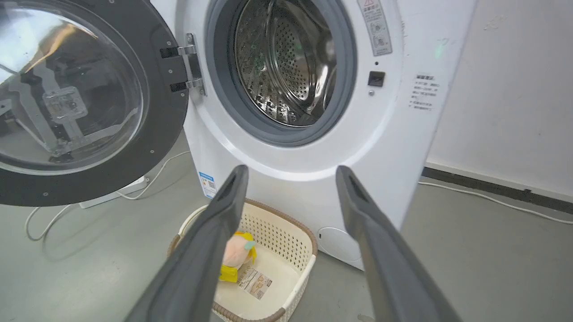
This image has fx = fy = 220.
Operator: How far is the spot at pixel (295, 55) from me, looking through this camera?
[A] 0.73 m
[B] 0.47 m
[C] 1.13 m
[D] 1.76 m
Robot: A
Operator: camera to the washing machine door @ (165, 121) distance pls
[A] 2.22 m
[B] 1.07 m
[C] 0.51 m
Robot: C
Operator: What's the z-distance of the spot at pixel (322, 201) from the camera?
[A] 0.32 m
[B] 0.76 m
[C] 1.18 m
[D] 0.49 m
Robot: D
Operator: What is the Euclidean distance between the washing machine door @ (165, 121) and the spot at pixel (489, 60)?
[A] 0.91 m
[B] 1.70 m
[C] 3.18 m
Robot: A
